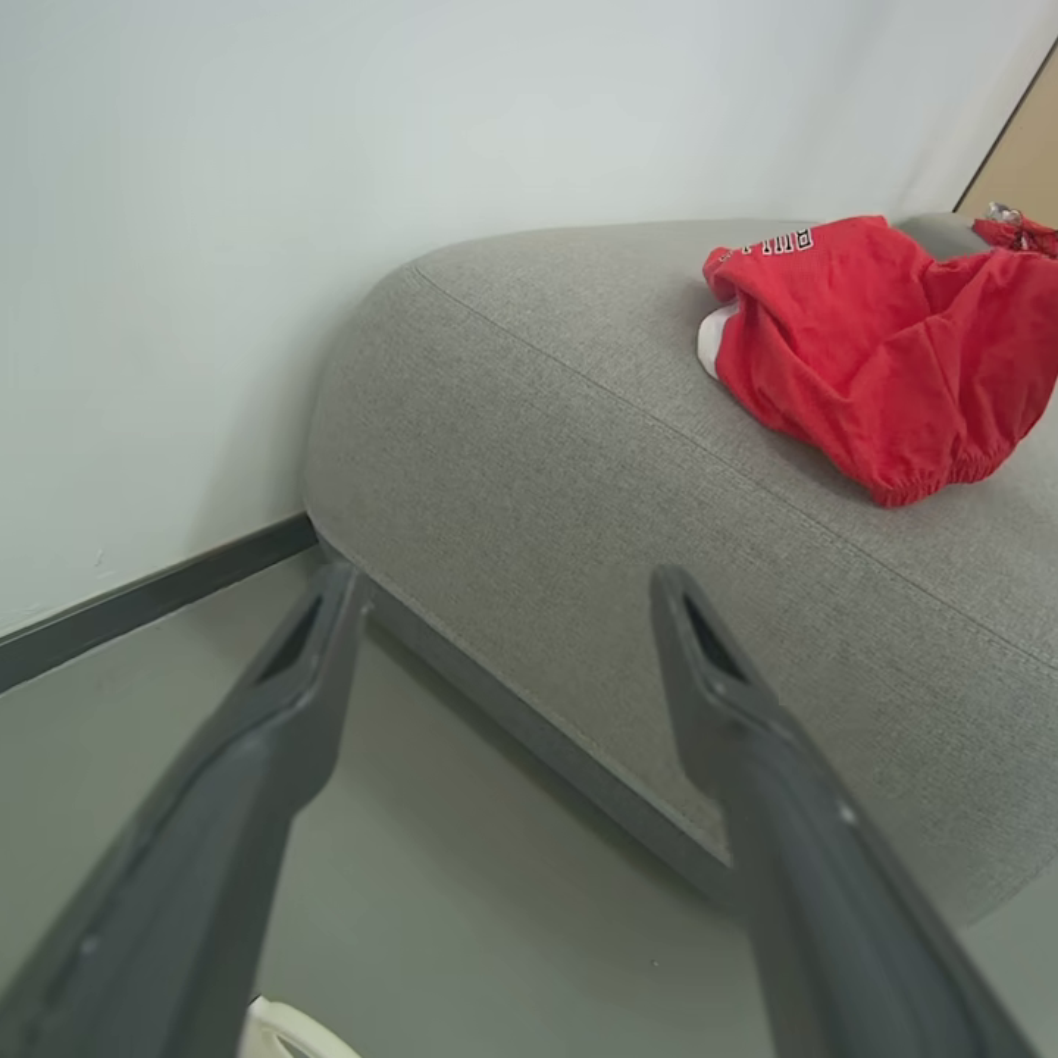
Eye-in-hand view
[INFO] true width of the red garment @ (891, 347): 17.3 centimeters
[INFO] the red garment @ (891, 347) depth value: 38.3 centimeters
